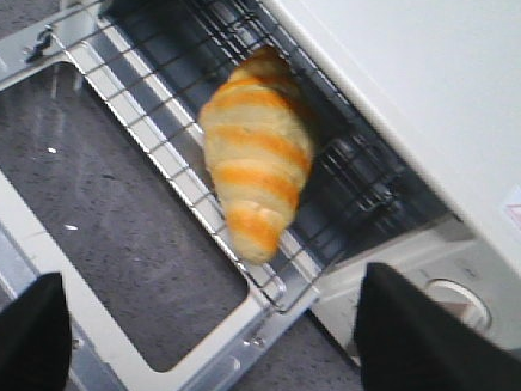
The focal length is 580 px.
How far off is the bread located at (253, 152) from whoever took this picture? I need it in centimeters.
approximately 35.8 cm

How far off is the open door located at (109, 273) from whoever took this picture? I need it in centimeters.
approximately 41.5 cm

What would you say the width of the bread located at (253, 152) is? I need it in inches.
approximately 2.8 in

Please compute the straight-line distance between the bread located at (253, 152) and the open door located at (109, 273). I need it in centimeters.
approximately 14.3 cm

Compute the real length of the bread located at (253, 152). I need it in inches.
approximately 4.4 in

